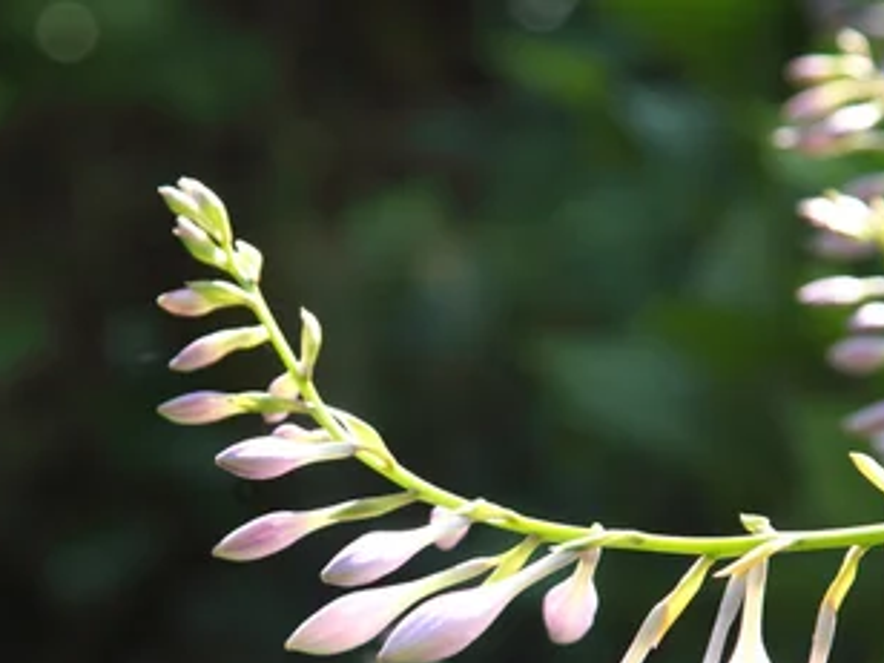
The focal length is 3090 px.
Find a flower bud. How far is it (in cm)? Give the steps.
Position in the image: (374, 609)
Edge pixels: (285, 647), (495, 561)
Span in the image = √((495 − 285)² + (647 − 561)²) = 227 px
True span ≈ 2.9 cm
Distance = focal length × true span ÷ span in the image = 3090 × 2.9 ÷ 227 = 39.5 cm
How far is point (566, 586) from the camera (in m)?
0.40
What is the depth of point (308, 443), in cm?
40.1
